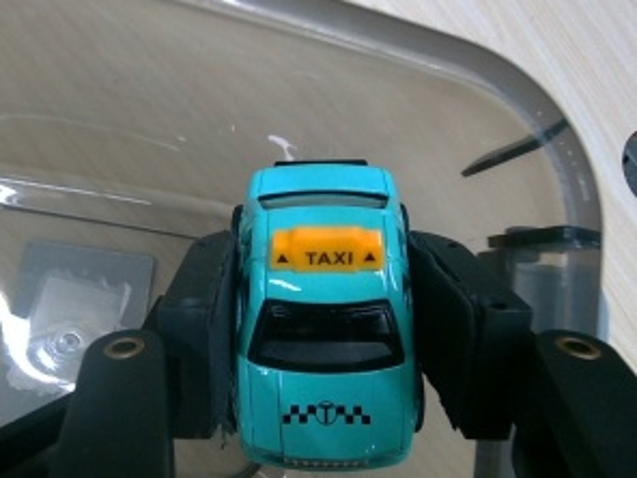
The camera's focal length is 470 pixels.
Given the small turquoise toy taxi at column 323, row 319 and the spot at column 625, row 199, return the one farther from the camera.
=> spot at column 625, row 199
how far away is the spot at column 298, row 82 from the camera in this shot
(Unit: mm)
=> 222
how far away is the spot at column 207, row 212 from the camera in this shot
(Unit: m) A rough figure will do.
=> 0.20
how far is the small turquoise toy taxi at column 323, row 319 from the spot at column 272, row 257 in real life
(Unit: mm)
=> 15
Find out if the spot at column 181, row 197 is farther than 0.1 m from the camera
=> Yes
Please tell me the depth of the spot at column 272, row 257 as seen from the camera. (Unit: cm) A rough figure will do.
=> 8
